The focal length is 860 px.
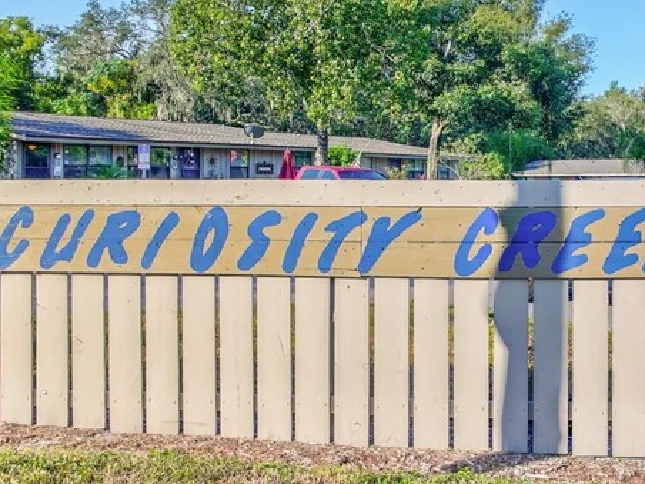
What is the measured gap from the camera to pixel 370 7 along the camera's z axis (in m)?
27.8

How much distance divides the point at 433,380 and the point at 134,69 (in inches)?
1601

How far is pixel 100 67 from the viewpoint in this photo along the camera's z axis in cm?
4250

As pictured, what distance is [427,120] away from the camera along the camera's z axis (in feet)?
135

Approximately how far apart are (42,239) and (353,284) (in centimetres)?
170

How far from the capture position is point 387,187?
414cm

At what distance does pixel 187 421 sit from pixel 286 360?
2.06ft

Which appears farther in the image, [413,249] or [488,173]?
[488,173]

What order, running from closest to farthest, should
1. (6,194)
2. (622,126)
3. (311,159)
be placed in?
(6,194) → (311,159) → (622,126)

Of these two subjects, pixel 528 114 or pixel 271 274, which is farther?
pixel 528 114

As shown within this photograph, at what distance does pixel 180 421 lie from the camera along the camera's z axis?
4596 millimetres

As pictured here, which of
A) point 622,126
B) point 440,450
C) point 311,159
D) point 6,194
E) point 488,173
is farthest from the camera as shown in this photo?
point 622,126

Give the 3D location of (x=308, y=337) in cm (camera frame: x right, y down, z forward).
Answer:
(-6, 48, 436)

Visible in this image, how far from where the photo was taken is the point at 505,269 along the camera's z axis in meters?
4.03

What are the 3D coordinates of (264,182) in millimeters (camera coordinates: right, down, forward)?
(-276, -303, 4442)

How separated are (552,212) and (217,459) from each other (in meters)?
1.96

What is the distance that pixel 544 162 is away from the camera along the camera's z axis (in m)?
39.4

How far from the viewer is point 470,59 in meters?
39.1

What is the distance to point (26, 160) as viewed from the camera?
26.7m

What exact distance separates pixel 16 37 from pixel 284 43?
58.4 feet

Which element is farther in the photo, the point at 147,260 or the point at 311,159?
the point at 311,159

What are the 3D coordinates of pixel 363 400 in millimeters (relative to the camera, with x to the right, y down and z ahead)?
(210, 785, 4284)

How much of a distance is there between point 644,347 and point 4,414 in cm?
338
